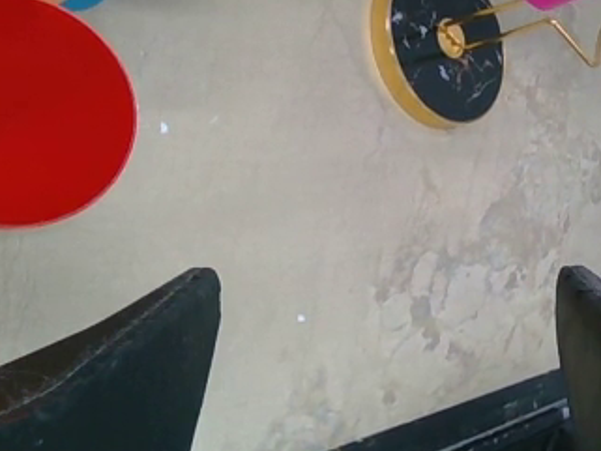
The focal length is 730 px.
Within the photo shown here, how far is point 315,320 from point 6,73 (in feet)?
0.98

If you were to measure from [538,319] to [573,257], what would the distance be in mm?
93

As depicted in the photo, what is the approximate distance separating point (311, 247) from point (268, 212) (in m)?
0.04

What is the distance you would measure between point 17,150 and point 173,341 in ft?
0.78

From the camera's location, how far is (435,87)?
60.4 cm

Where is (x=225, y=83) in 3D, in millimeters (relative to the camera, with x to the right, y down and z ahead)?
(-50, -98, 507)

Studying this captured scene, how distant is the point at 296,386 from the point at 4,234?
0.22m

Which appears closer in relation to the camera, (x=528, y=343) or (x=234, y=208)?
(x=234, y=208)

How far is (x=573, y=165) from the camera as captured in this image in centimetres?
76.5

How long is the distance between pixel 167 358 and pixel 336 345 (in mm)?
437

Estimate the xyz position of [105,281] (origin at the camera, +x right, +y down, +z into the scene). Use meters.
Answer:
(-0.111, 0.032, 0.455)

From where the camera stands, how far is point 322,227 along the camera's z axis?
55.1 centimetres

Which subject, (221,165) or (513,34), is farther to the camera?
(513,34)

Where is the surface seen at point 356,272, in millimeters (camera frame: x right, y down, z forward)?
(44, 36, 570)

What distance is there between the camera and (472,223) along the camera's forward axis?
0.66 m

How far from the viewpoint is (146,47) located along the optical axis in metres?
0.47

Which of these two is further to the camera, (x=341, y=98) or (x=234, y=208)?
(x=341, y=98)

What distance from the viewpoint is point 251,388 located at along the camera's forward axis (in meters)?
0.51

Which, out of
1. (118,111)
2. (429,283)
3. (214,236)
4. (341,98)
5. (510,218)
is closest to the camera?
(118,111)

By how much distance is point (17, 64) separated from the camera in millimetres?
303

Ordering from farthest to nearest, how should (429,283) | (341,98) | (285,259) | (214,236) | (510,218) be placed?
1. (510,218)
2. (429,283)
3. (341,98)
4. (285,259)
5. (214,236)

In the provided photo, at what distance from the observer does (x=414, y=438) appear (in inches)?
23.56

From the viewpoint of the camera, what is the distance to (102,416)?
10.1 cm
